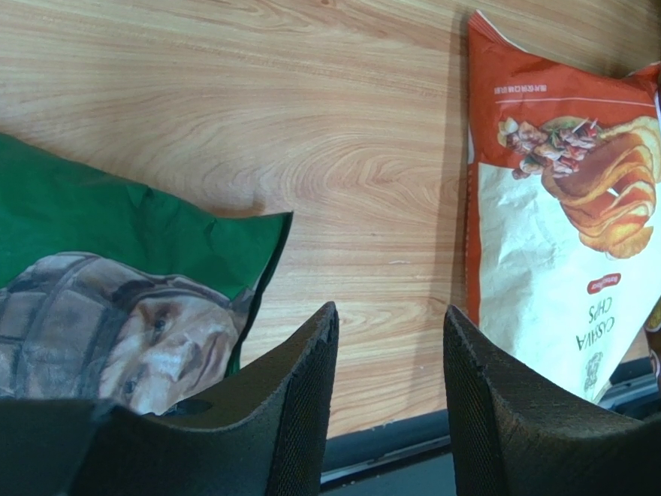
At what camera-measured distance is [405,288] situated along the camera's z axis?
33.3cm

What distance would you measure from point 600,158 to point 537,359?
132 millimetres

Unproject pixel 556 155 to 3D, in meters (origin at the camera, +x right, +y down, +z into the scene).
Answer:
(0.139, -0.057, 0.285)

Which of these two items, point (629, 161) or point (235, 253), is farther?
point (629, 161)

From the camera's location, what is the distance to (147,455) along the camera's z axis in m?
0.042

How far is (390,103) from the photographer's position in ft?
0.995

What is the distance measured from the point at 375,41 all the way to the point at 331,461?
0.274 m

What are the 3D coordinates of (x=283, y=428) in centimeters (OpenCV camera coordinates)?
(-0.7, 2.7, 7.5)

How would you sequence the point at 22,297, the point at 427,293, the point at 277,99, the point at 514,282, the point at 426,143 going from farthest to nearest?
the point at 427,293, the point at 426,143, the point at 514,282, the point at 277,99, the point at 22,297

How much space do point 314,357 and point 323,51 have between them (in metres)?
0.221

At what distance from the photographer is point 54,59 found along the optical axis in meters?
0.228

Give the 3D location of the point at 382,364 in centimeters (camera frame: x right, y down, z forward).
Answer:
(3.7, 8.1, 33.6)

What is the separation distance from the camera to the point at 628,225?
30.0 cm

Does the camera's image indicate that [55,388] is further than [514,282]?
No

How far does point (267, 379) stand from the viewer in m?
0.091

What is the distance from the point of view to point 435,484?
0.377m

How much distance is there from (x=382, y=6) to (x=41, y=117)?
0.621 ft

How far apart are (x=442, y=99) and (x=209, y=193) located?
0.163 m

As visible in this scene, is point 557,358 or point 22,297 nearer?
point 22,297

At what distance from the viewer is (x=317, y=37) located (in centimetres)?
27.6

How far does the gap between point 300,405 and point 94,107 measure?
7.97 inches

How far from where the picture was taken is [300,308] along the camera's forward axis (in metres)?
0.301

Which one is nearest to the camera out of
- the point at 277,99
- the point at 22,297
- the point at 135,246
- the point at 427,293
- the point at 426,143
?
the point at 22,297
